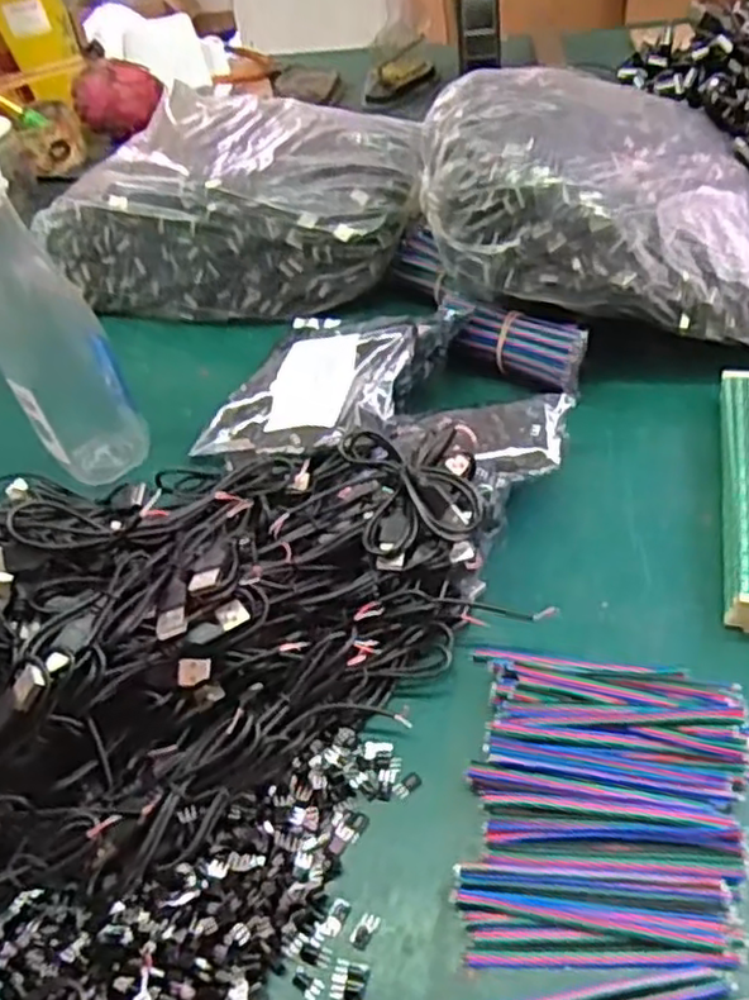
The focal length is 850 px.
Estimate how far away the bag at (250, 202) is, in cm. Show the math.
Endpoints: (40, 211), (397, 248)
Actual size: about 27.6 cm
Size in the image = sqrt((397 - 40)^2 + (248 - 211)^2) = 359 px
Depth = focal length * actual size / size in the image = 850 * 27.6 / 359 = 65.3 cm
